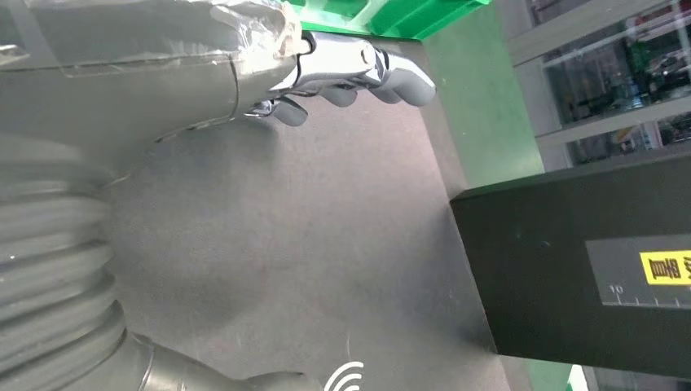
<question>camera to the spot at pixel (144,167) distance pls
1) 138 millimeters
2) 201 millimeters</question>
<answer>1)</answer>
